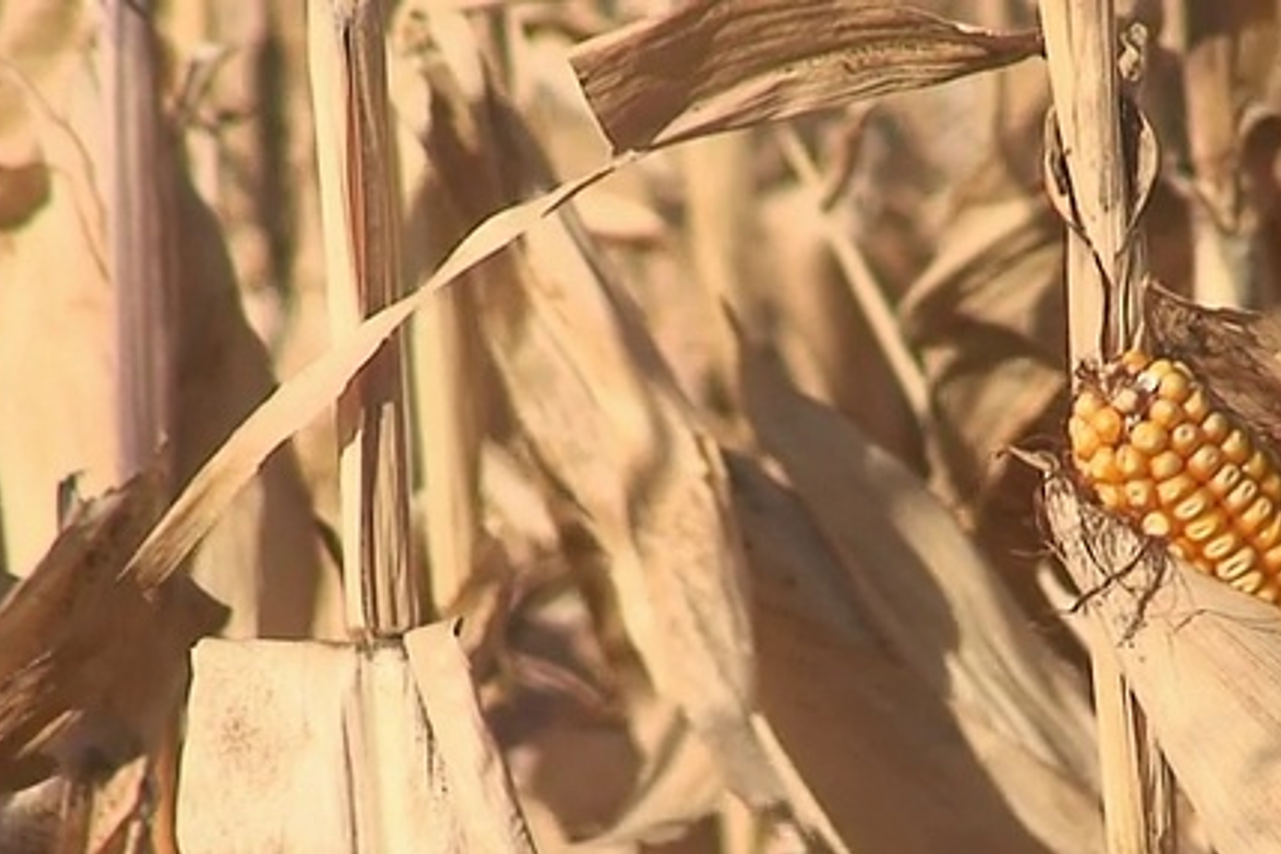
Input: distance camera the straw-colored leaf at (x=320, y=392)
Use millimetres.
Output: Around 1126 millimetres.
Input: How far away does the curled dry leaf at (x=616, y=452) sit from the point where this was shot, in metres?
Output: Around 1.295 metres.
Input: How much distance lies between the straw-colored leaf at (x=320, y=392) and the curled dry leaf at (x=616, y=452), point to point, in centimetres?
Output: Around 18.0 centimetres.
